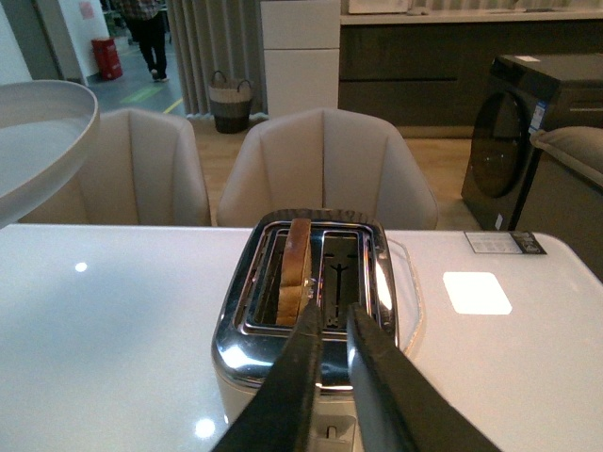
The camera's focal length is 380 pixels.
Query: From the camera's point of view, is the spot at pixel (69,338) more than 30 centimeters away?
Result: yes
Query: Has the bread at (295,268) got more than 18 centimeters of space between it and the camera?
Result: yes
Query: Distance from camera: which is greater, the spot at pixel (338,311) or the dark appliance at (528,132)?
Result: My answer is the dark appliance at (528,132).
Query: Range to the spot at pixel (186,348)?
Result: 52.6 centimeters or so.
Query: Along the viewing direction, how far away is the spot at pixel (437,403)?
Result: 6.6 centimeters, roughly.
